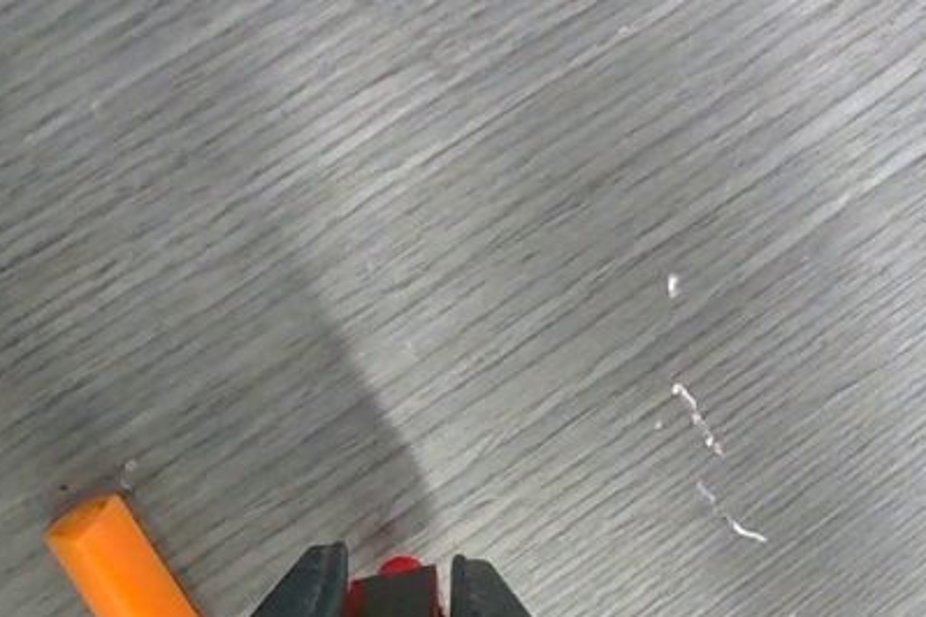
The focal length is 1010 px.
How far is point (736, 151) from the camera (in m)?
0.166
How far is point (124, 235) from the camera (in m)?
0.141
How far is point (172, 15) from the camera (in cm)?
13.5
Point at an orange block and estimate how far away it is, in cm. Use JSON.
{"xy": [100, 543], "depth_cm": 14.3}
